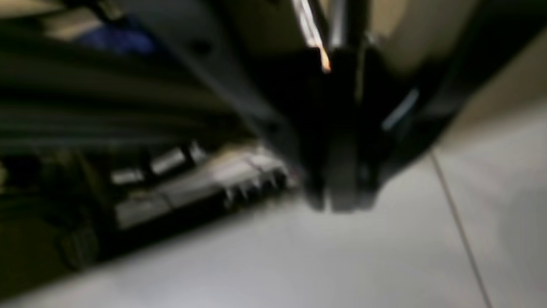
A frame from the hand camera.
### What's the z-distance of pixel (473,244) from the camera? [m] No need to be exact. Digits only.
0.18

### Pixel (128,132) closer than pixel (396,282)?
Nope

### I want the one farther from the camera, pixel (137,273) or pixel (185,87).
pixel (185,87)

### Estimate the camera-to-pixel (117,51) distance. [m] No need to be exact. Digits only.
0.33

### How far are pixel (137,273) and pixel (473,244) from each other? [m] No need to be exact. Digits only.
0.20

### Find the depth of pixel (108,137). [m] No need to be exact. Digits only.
0.31

